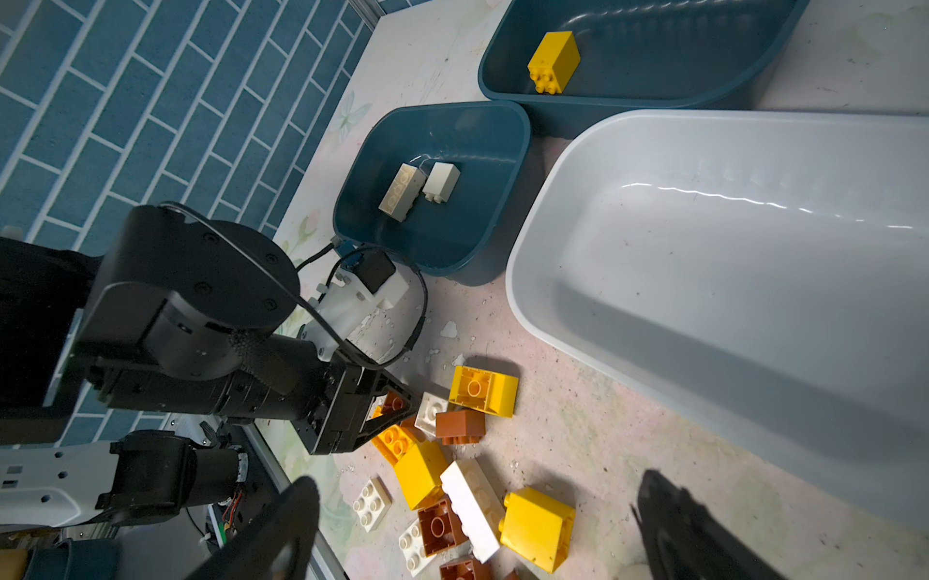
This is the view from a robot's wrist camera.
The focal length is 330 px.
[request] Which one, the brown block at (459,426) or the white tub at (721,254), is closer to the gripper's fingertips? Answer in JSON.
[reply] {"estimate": "brown block"}
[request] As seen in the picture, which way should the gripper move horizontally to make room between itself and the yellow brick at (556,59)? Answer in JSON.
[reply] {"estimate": "left"}
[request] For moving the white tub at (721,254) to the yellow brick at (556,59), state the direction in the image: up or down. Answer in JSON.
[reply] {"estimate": "up"}
